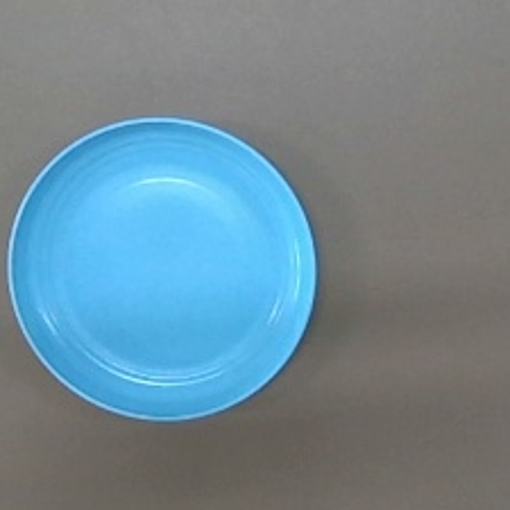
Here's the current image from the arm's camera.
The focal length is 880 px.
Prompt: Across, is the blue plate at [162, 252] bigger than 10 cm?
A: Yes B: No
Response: A

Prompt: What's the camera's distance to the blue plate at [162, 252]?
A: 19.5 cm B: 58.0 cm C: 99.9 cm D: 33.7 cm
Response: B

